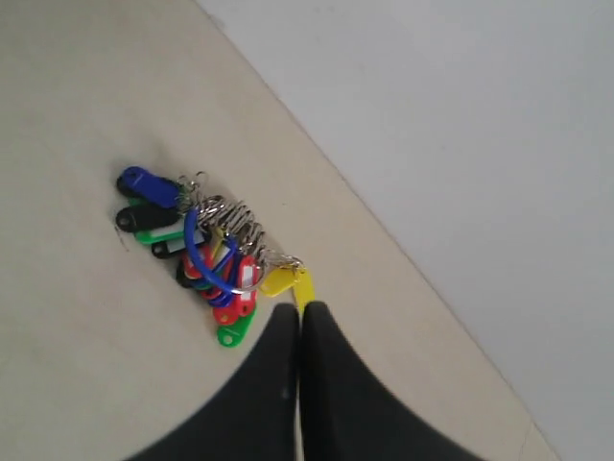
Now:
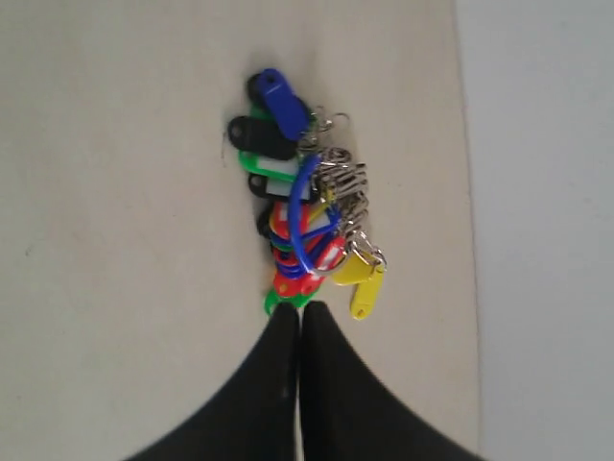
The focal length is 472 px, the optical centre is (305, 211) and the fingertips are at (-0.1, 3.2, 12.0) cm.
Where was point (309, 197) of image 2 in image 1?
[203, 239]
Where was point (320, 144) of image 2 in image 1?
[195, 200]
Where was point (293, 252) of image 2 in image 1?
[213, 285]
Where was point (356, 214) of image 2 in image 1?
[255, 238]
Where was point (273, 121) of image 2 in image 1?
[150, 201]
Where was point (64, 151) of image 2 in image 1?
out of view
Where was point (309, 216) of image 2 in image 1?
[211, 253]
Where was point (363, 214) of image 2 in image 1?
[262, 236]
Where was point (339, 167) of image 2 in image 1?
[220, 210]
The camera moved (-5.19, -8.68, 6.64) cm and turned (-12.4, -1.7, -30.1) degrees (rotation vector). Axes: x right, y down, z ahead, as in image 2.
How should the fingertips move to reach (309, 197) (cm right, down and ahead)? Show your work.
Match in image 1: (203, 239)
Lens distortion: small
Without the rotation = (203, 239) rotated by (12.4, 1.7, 30.1) degrees = (241, 88)
Shift in y = 88 − 197 = -109 px
Pixels from centre = 88 − 211 = -123 px
Depth = (focal length × move down − pixels from centre × move ahead) ÷ shift = (472 × (-8.68) − (-123) × 6.64) ÷ (-109) = (-4096.96 − (-816.72)) ÷ (-109) = -3280.24 ÷ (-109) = 30.1 cm
Right of the camera = (x − centre x) × depth ÷ focal length = (309 − 305) × 30.1 ÷ 472 = 0.3 cm
Down from the camera = (y − centre y) × depth ÷ focal length = (197 − 211) × 30.1 ÷ 472 = -0.9 cm
From the fingertips = (right, down, depth) − fingertips = (0.3, -0.9, 30.1) − (-0.1, 3.2, 12.0) = (0.4, -4.1, 18.1) cm
Is that point where the fingertips would close? no
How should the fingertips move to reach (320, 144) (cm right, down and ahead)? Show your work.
Match in image 1: (195, 200)
Lens distortion: small
Without the rotation = (195, 200) rotated by (12.4, 1.7, 30.1) degrees = (253, 48)
Shift in y = 48 − 144 = -96 px
Pixels from centre = 48 − 211 = -163 px
Depth = (focal length × move down − pixels from centre × move ahead) ÷ shift = (472 × (-8.68) − (-163) × 6.64) ÷ (-96) = (-4096.96 − (-1082.32)) ÷ (-96) = -3014.64 ÷ (-96) = 31.4 cm
Right of the camera = (x − centre x) × depth ÷ focal length = (320 − 305) × 31.4 ÷ 472 = 1.0 cm
Down from the camera = (y − centre y) × depth ÷ focal length = (144 − 211) × 31.4 ÷ 472 = -4.5 cm
From the fingertips = (right, down, depth) − fingertips = (1.0, -4.5, 31.4) − (-0.1, 3.2, 12.0) = (1.1, -7.7, 19.4) cm
Is that point where the fingertips would close? no
